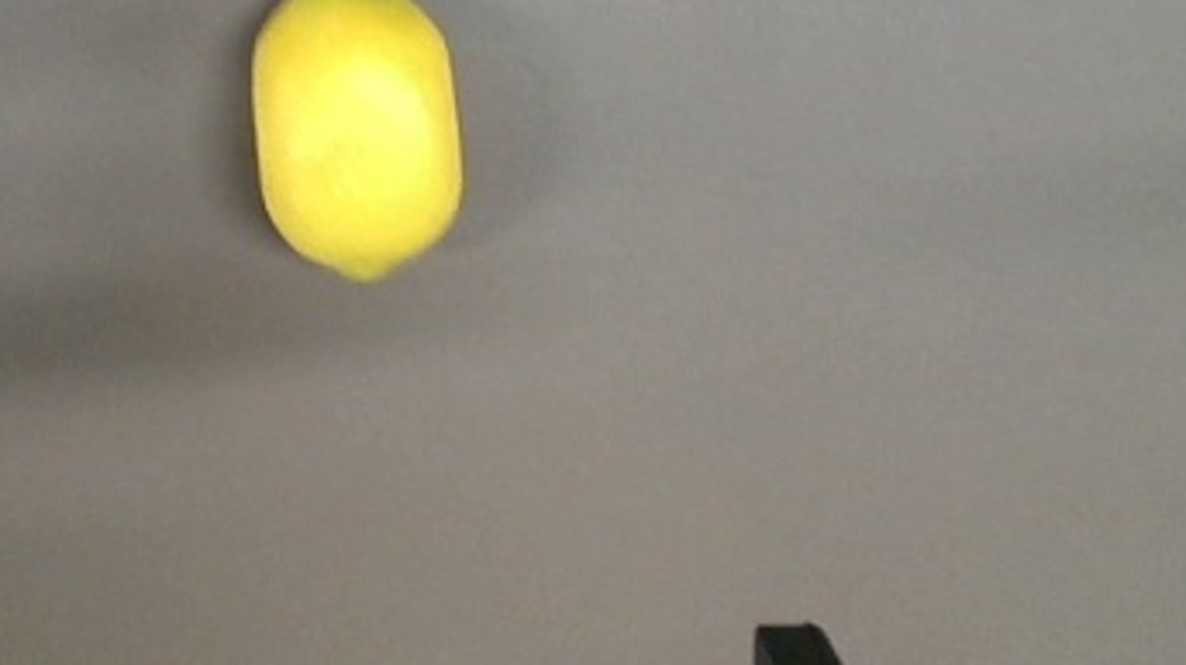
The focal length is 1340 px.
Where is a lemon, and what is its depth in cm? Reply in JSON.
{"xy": [356, 122], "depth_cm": 35.9}
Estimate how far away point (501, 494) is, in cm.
44.9
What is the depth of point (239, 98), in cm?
41.2
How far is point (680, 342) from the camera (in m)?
0.441
